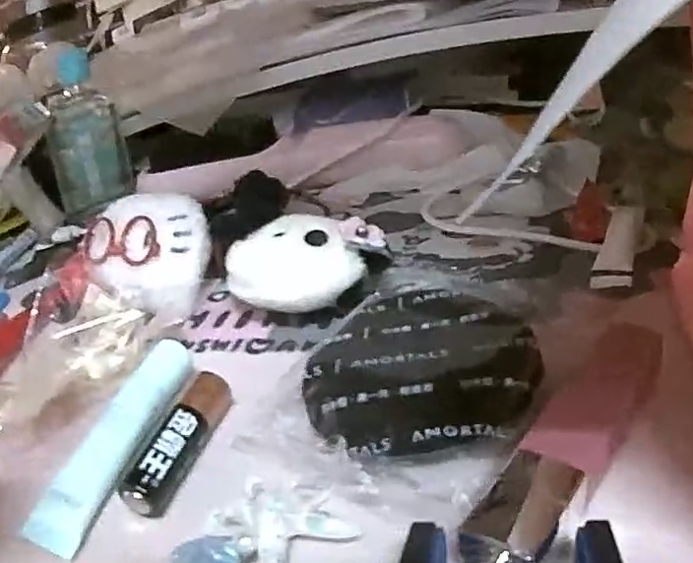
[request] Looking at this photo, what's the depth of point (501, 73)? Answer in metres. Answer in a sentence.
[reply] The camera is separated from point (501, 73) by 0.398 m.
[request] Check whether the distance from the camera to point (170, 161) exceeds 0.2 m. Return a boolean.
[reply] True
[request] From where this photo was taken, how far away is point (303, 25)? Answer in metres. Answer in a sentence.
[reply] The camera is separated from point (303, 25) by 0.356 m.
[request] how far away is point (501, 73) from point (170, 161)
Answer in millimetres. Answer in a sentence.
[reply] The Euclidean distance from point (170, 161) to point (501, 73) measures 227 mm.
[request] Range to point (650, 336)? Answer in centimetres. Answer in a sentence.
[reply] The estimated depth of point (650, 336) from the camera is 15.2 cm.
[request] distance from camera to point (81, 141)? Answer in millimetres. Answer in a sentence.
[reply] The estimated depth of point (81, 141) from the camera is 357 mm.
